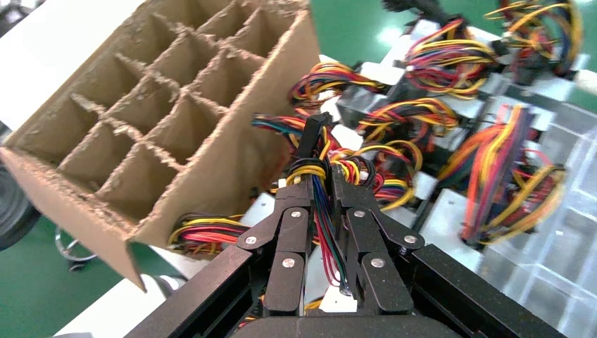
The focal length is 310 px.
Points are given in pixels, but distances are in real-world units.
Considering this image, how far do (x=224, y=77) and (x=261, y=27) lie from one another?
106 mm

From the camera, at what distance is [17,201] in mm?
913

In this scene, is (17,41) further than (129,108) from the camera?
Yes

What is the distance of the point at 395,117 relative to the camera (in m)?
0.34

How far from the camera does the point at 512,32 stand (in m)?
0.37

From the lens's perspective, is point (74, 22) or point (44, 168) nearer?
point (44, 168)

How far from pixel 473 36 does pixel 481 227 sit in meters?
0.24

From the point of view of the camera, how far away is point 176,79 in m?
0.50

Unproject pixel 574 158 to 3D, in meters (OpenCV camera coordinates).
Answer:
(0.439, -0.022, 0.488)

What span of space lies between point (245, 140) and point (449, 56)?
0.902 ft

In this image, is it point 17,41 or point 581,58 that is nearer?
point 581,58

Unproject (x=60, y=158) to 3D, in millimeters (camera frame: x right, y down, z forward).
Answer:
(-368, -20, 466)

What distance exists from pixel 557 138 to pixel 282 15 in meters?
0.49

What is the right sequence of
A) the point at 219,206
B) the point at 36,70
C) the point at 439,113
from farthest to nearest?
the point at 36,70
the point at 219,206
the point at 439,113

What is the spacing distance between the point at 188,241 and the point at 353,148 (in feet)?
0.75

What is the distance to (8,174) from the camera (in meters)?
0.96

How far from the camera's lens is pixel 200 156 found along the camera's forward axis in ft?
1.20

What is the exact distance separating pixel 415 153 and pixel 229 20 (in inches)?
14.51

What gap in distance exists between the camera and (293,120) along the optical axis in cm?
35.3

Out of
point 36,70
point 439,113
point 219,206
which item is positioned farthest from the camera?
point 36,70

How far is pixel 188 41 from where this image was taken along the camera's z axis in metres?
0.49

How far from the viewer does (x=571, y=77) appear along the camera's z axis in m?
0.38

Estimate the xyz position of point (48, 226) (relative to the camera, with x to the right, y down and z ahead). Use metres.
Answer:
(-1.163, 0.251, 1.399)
